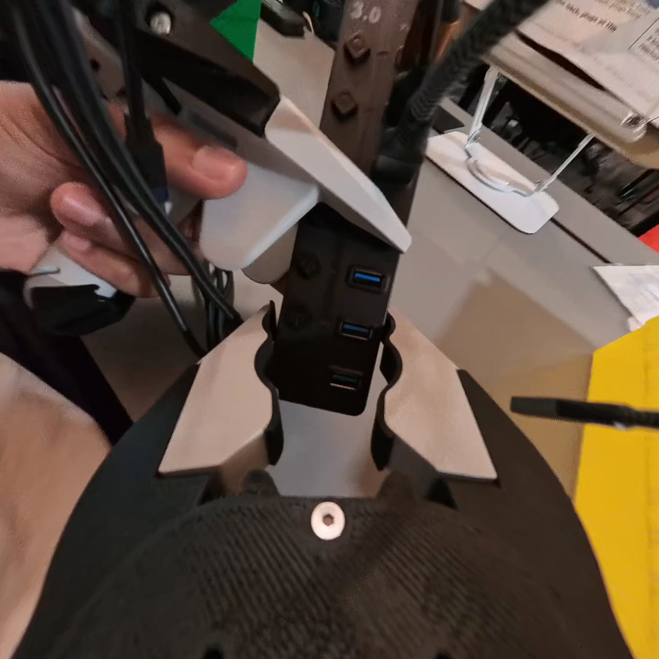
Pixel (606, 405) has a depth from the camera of 9.3cm.
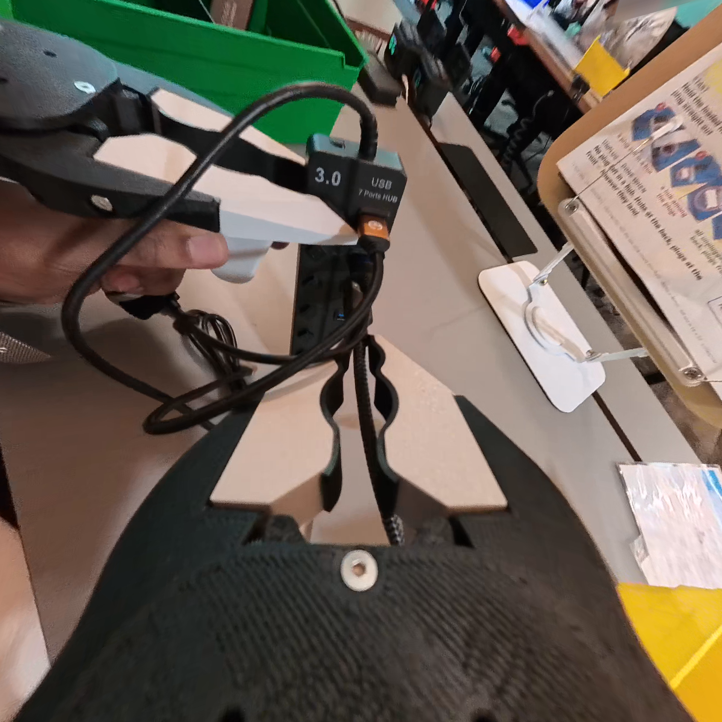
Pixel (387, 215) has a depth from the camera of 14.9cm.
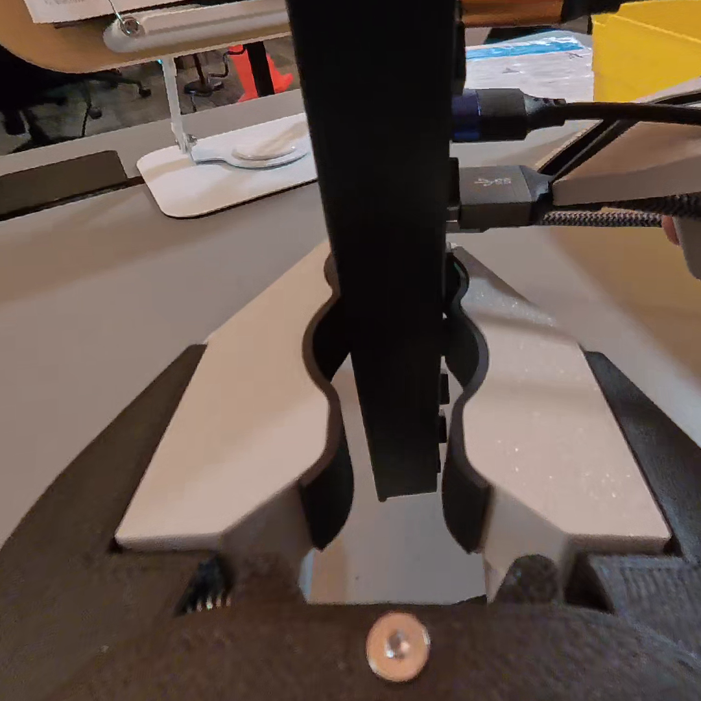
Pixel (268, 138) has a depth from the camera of 50.4cm.
